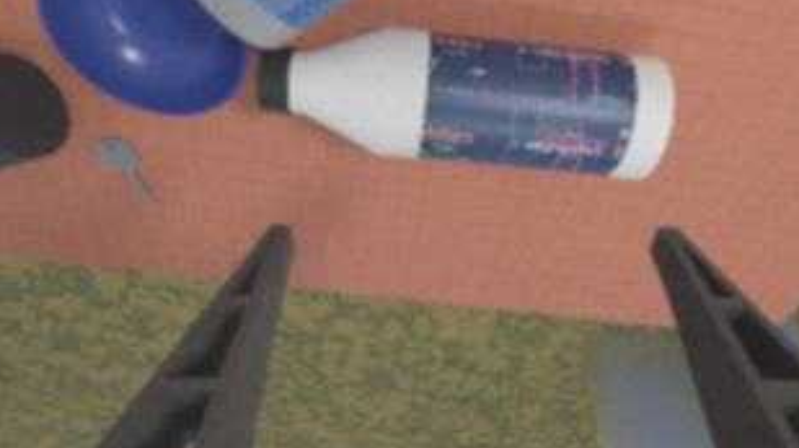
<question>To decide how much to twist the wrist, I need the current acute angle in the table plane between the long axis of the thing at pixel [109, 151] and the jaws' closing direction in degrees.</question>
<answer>83°</answer>
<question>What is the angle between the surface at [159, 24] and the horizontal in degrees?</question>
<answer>0°</answer>
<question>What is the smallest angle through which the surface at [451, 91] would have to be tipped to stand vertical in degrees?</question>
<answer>49°</answer>
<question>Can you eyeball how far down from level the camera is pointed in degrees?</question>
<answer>42°</answer>
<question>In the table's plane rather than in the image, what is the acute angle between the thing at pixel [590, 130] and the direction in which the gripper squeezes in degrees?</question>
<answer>6°</answer>
